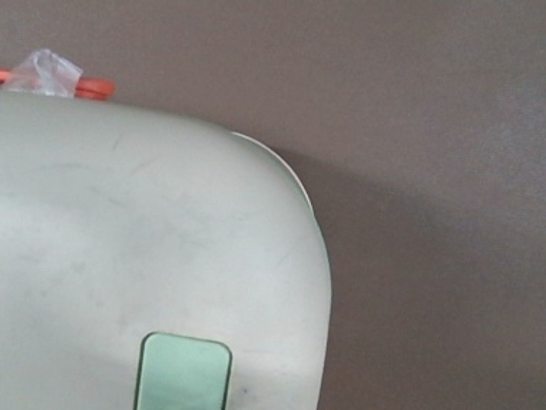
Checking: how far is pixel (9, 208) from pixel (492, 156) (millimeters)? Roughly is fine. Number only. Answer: 258
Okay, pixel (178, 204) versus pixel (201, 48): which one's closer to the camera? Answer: pixel (178, 204)
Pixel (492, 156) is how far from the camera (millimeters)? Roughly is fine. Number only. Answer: 317
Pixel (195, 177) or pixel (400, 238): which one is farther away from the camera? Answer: pixel (400, 238)
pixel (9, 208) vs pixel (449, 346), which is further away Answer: pixel (449, 346)
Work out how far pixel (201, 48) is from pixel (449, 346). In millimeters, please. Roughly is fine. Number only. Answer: 226
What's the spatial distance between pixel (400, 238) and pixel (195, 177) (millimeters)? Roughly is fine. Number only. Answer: 197
